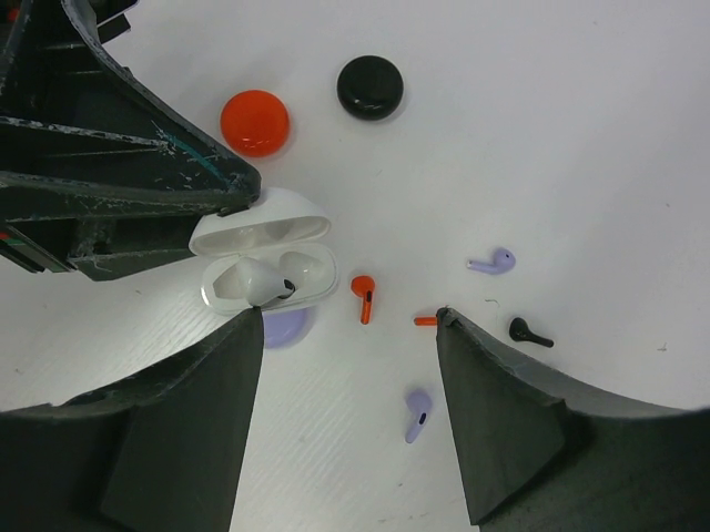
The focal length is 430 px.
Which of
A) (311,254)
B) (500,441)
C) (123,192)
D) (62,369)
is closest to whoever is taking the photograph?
(500,441)

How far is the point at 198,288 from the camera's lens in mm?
297

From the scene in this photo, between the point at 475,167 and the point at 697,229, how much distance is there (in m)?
0.17

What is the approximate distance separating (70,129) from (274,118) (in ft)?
0.61

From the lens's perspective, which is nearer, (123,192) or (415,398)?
(123,192)

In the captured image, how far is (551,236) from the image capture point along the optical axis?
314 millimetres

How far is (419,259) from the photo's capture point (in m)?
0.31

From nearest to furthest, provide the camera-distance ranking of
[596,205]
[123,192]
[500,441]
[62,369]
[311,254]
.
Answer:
[500,441], [123,192], [311,254], [62,369], [596,205]

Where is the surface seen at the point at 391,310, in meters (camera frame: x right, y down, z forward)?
(0.025, 0.030, 0.300)

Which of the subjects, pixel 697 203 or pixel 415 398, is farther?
pixel 697 203

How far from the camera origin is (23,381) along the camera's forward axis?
0.28m

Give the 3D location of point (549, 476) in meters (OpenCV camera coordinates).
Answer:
(0.030, 0.032, 0.066)

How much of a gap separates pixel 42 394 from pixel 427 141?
31.7cm

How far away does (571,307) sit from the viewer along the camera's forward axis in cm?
30.5

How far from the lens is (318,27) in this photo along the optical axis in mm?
338

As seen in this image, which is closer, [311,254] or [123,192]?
[123,192]

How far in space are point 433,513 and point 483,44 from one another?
1.133 ft

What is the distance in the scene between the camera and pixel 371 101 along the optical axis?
12.20 inches

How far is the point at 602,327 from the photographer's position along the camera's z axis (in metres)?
0.30

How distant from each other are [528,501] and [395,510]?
232mm

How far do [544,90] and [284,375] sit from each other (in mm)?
291

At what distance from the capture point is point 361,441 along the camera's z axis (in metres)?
0.28

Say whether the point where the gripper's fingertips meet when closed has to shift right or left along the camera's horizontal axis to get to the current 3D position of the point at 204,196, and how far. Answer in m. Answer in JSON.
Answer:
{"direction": "left", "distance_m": 0.045}

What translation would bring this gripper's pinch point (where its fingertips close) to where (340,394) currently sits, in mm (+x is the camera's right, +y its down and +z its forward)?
(-8, 67, 139)

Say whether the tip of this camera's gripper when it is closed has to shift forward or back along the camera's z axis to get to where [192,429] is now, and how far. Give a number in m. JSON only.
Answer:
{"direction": "back", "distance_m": 0.066}

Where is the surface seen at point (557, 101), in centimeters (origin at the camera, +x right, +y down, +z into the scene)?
(15.8, -12.9, 33.4)

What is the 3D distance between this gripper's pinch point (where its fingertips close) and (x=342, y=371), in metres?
0.15
